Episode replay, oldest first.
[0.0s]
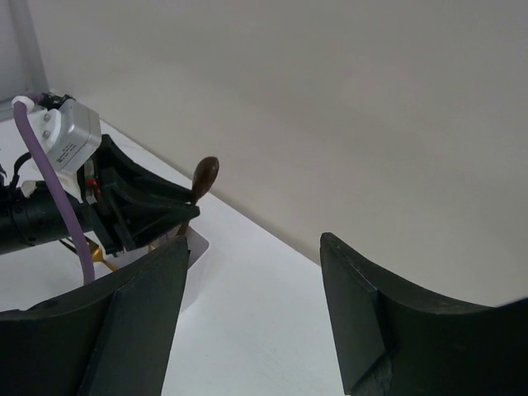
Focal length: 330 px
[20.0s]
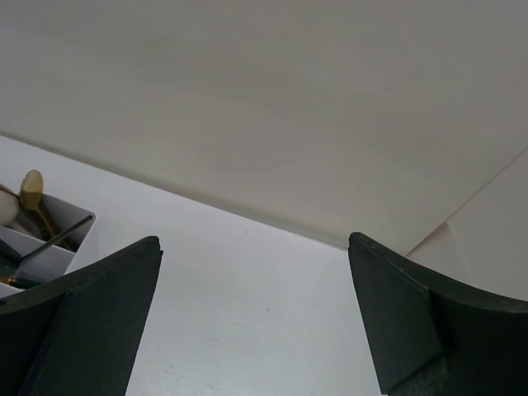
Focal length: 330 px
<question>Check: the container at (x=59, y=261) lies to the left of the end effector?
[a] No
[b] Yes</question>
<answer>b</answer>
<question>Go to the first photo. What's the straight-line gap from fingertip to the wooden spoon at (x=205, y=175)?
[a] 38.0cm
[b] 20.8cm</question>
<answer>b</answer>
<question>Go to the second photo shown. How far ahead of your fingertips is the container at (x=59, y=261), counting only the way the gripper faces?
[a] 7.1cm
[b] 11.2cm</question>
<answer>b</answer>
